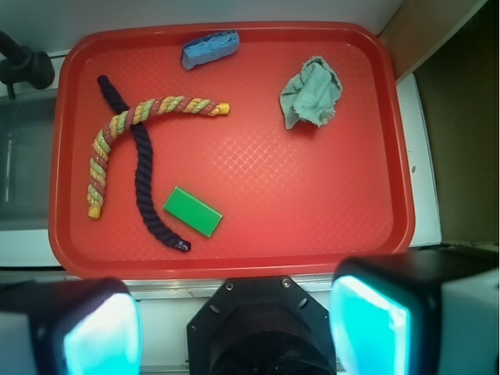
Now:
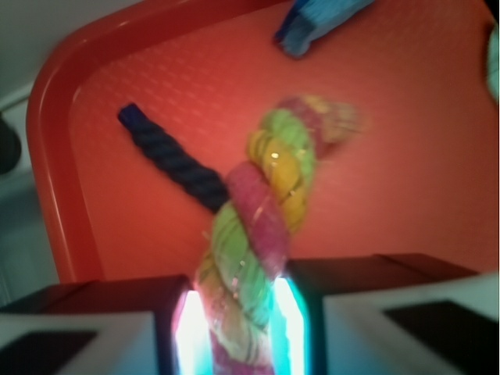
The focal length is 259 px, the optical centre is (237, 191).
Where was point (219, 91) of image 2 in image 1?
[150, 76]
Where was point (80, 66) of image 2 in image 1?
[93, 48]
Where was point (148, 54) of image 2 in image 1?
[125, 52]
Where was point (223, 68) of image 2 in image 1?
[155, 67]
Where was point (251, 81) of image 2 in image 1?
[165, 75]
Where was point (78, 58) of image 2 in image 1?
[93, 45]
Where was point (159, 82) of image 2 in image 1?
[126, 65]
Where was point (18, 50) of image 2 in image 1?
[68, 33]
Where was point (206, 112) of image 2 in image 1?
[141, 83]
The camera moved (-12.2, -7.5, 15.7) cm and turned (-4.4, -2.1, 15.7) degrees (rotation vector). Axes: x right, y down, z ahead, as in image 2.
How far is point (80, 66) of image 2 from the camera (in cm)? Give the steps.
Match in image 1: (93, 48)
Lens distortion: too large to triangulate
Depth ≈ 14.0 cm
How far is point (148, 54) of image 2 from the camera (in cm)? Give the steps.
Match in image 1: (125, 52)
Lens distortion: too large to triangulate
Depth ≈ 14.5 cm
